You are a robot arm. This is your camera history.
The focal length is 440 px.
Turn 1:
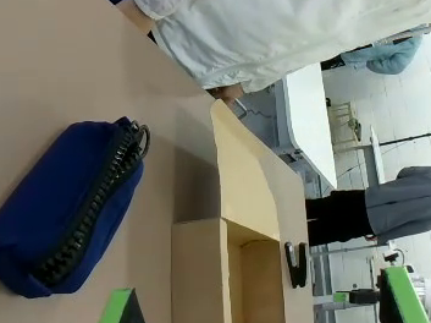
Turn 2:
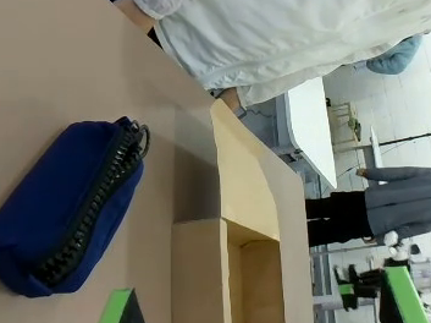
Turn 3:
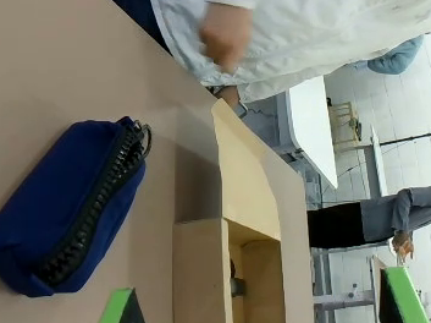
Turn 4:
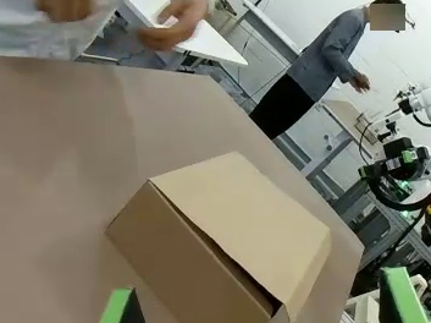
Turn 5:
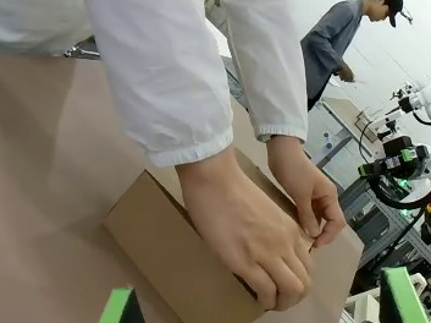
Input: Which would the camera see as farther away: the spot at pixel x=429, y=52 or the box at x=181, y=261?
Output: the spot at pixel x=429, y=52
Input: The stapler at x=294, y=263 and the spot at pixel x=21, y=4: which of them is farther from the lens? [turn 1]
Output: the stapler at x=294, y=263
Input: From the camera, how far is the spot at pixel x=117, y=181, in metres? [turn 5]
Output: 0.534 m
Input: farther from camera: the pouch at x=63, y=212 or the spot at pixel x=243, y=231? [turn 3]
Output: the spot at pixel x=243, y=231
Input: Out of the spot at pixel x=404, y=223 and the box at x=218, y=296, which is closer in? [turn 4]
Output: the box at x=218, y=296
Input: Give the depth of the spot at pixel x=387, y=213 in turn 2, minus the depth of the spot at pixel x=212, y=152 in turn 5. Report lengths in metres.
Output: 2.211 m
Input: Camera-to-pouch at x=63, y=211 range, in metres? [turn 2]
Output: 0.370 m
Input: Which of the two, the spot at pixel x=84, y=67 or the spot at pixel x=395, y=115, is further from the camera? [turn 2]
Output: the spot at pixel x=395, y=115
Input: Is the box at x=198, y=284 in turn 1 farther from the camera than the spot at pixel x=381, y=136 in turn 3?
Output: no
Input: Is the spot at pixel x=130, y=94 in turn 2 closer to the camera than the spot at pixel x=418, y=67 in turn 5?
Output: yes
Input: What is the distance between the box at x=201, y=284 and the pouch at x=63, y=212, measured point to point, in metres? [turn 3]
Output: 0.294 m
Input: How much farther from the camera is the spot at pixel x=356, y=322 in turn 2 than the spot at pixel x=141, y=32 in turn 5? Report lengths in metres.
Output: 3.498 m
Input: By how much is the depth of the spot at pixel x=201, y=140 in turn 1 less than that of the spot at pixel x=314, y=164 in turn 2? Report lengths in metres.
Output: 0.707 m
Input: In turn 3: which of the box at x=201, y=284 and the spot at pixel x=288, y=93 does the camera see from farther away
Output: the spot at pixel x=288, y=93
